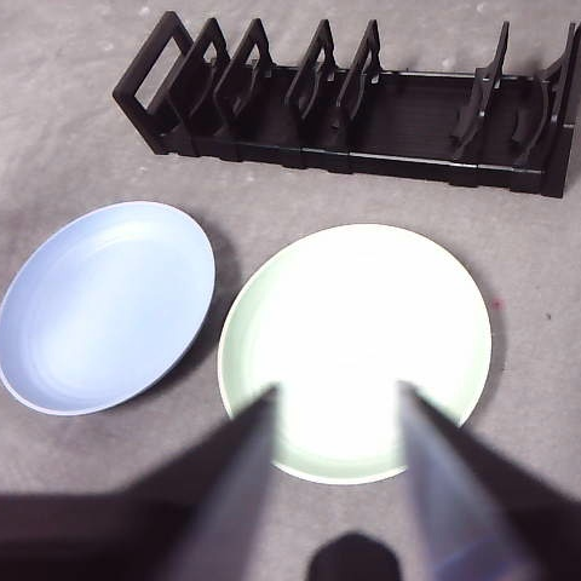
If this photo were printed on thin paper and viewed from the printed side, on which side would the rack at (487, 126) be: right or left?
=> right
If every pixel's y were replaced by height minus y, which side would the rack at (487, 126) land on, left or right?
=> right
